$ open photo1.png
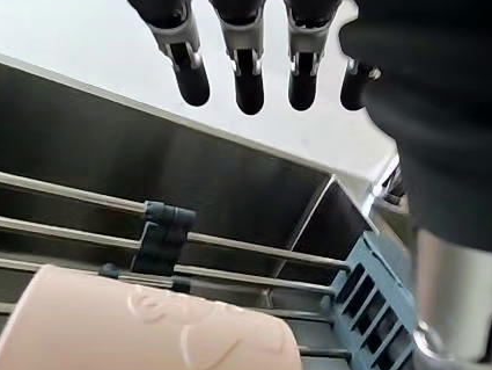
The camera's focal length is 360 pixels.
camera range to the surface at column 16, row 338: 129 mm
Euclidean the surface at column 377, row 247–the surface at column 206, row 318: 195 mm
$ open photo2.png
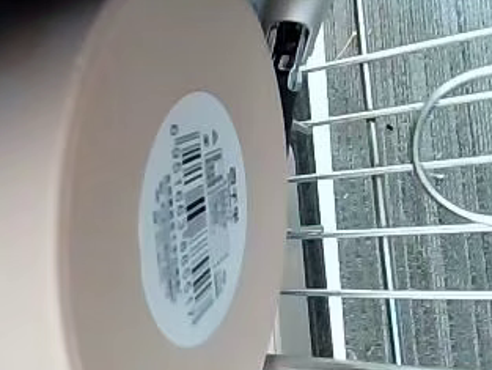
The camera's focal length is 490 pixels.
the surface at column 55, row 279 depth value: 56 mm
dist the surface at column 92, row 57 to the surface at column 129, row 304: 34 mm
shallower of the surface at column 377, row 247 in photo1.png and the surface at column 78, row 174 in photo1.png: The surface at column 377, row 247 in photo1.png
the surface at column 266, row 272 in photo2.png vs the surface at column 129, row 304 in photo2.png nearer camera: The surface at column 129, row 304 in photo2.png
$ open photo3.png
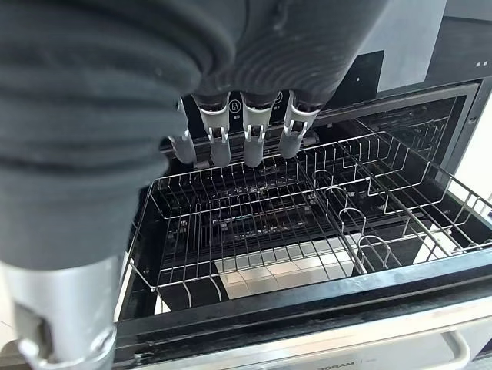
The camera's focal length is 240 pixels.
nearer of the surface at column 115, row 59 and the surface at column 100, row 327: The surface at column 115, row 59
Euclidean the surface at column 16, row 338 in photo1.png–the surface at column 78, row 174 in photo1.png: 291 mm
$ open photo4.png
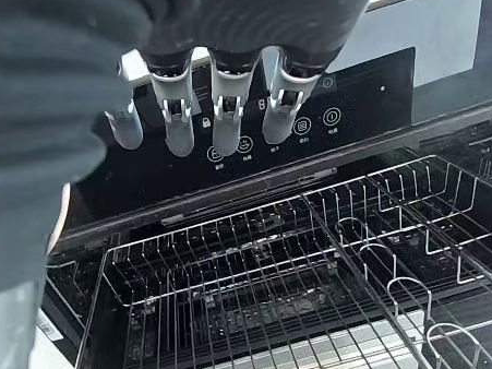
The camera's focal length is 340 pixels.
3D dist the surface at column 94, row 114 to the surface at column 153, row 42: 32 mm
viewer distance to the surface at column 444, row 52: 307 mm
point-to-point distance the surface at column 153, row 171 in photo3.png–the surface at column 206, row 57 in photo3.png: 31 mm
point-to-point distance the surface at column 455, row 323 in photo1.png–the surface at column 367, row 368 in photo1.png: 232 mm
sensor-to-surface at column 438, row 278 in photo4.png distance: 462 mm
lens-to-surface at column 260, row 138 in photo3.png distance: 164 mm
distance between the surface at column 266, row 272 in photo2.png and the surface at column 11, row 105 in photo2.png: 75 mm
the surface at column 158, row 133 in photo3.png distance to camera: 62 mm
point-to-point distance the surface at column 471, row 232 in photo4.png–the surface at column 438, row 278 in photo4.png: 73 mm
